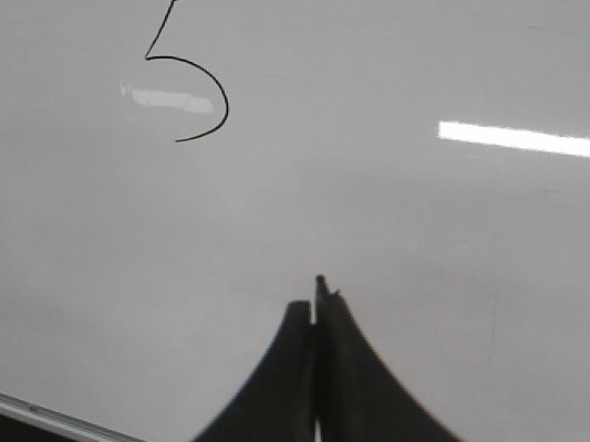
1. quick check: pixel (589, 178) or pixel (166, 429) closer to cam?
pixel (589, 178)
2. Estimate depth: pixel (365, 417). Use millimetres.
73 millimetres
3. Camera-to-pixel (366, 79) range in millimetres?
369 millimetres
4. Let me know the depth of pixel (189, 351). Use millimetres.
434 millimetres
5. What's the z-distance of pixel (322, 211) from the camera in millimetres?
388 millimetres
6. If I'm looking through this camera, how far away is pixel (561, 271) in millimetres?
342 millimetres
